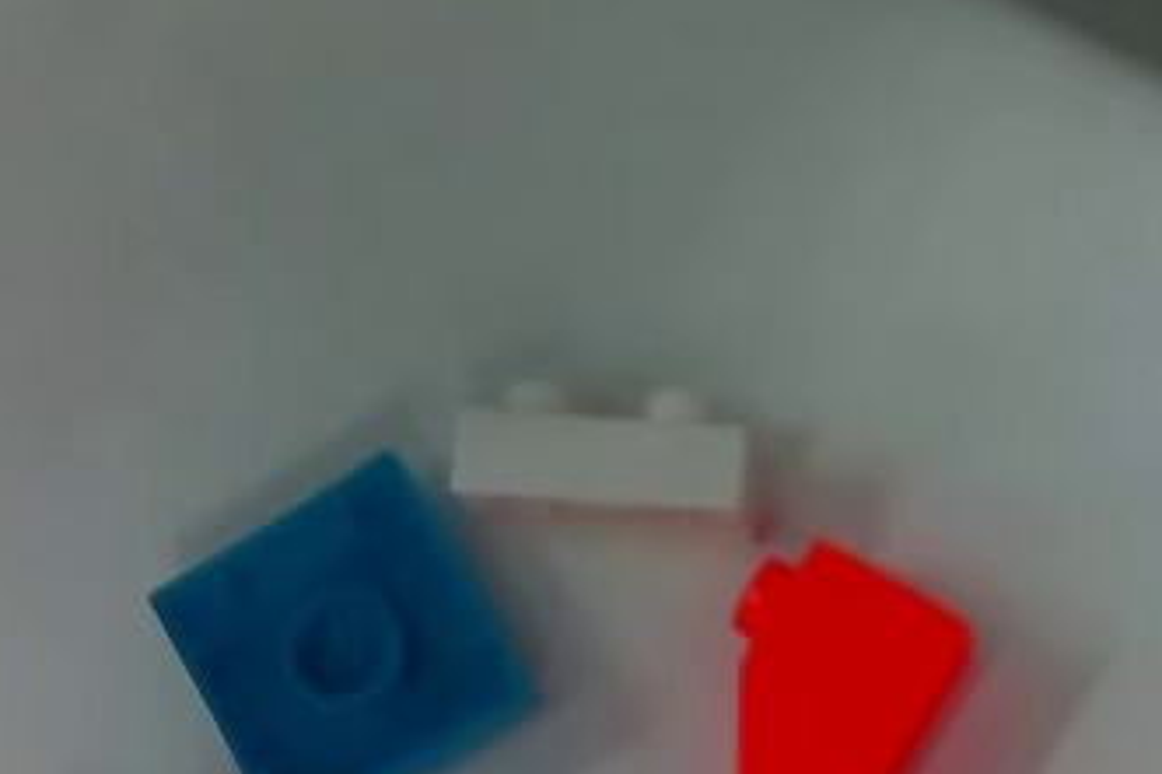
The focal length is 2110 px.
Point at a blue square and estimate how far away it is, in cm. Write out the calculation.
Position in the image: (348, 649)
Endpoints: (218, 721), (469, 576)
Size in the image = √((469 - 218)² + (721 - 576)²) = 290 px
Actual size ≈ 3.2 cm
Distance = focal length × actual size / size in the image = 2110 × 3.2 / 290 = 23.3 cm
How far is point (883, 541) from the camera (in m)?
0.23
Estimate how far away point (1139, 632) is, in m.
0.23
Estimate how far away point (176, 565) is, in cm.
24.4
